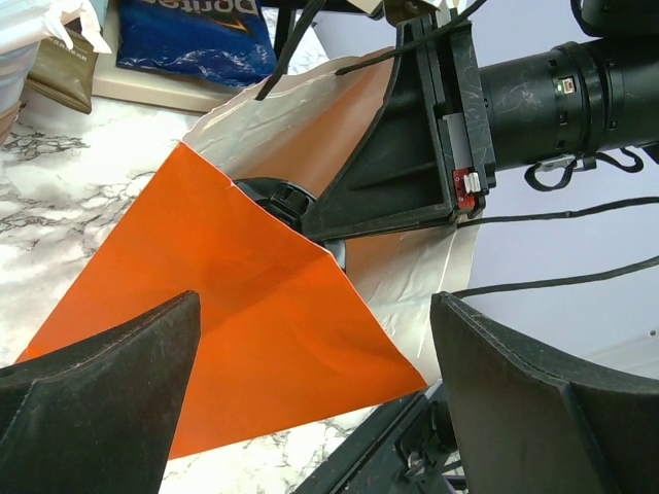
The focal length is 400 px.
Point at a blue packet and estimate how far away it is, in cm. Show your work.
Location: (213, 40)
Endpoints: (119, 43), (270, 43)
Span in pixels = 270 − 119 = 151 px
Physical span ≈ 16.4 cm
Depth = focal length × physical span / span in pixels = 400 × 16.4 / 151 = 43.4 cm
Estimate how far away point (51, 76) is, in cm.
31.9
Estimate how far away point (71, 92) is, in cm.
32.7
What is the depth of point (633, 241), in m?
0.641
